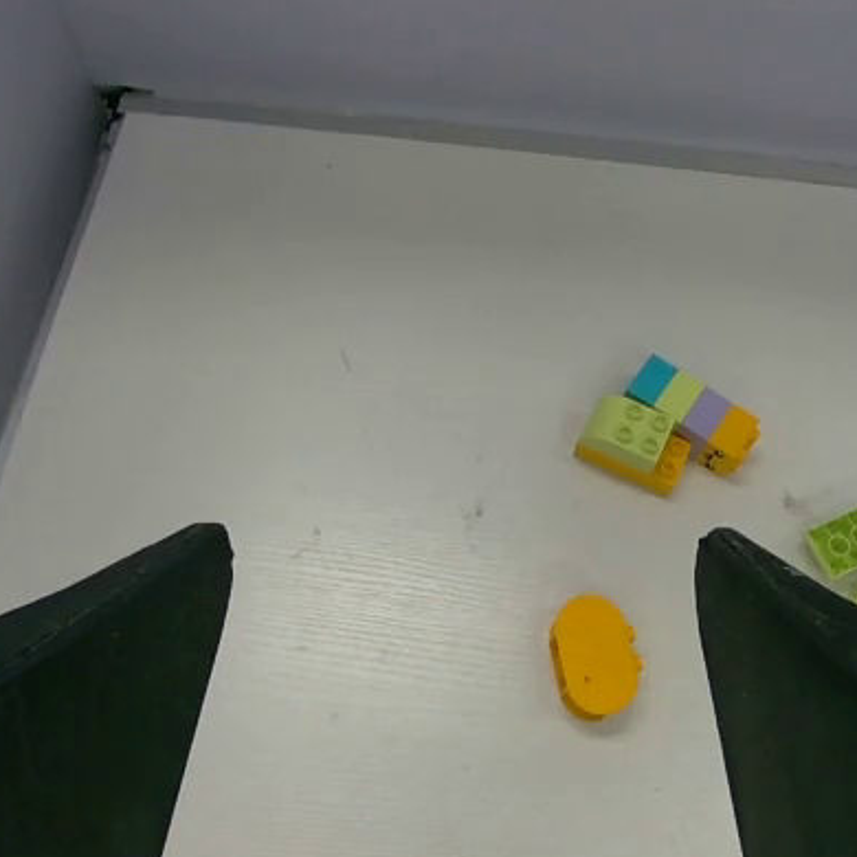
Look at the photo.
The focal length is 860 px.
If you trim the photo inward from its right edge, which gets cut off first, the orange lego at (596, 662) or the lime green brick at (844, 543)? the lime green brick
Moving a pointer rightward across the image, is the lime green brick at (844, 543) reached after the orange lego at (596, 662)? yes
